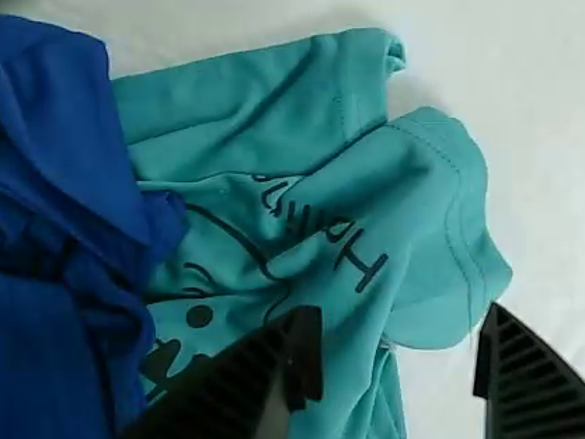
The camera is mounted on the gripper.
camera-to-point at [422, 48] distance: 26 cm
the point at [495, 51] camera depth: 26 cm
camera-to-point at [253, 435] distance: 10 cm
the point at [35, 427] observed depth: 25 cm
